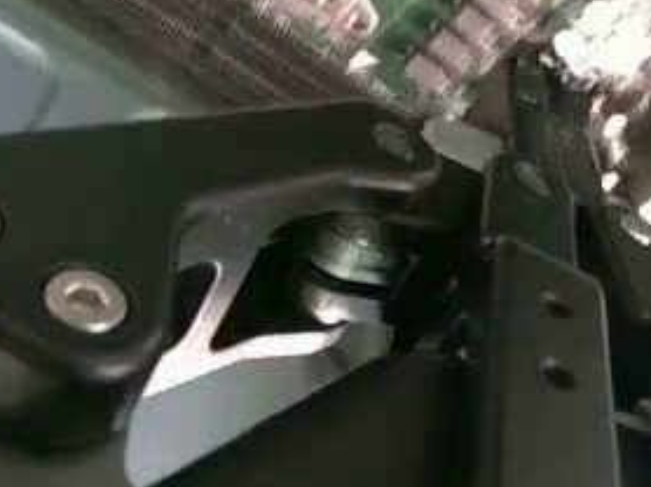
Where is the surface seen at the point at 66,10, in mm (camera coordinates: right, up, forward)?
(-72, 66, 267)

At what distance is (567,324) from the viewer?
0.090 m

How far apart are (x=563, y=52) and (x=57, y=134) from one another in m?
0.194

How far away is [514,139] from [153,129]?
0.177 feet

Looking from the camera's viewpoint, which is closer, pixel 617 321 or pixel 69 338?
pixel 69 338

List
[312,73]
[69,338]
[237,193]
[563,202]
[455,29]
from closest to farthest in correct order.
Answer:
[69,338], [237,193], [563,202], [455,29], [312,73]

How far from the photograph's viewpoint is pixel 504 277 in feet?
0.305

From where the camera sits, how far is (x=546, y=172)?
125 mm

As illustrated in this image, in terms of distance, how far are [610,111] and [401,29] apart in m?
0.066

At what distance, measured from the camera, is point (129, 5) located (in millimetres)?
263

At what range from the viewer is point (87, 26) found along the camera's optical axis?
270 millimetres

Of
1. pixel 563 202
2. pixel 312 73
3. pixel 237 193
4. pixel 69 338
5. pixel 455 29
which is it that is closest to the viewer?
pixel 69 338

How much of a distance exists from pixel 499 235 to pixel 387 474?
0.117 feet

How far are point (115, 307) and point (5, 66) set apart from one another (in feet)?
0.667

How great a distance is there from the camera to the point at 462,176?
0.122 meters

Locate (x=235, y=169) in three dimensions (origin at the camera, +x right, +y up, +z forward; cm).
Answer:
(-0.9, 0.8, 9.8)

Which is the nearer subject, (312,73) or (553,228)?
(553,228)

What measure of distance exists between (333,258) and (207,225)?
2.4cm

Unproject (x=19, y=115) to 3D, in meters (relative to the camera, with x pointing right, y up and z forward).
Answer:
(-0.079, 0.034, 0.255)

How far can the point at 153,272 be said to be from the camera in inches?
3.24

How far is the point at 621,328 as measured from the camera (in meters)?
0.105

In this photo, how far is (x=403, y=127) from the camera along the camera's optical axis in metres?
0.118
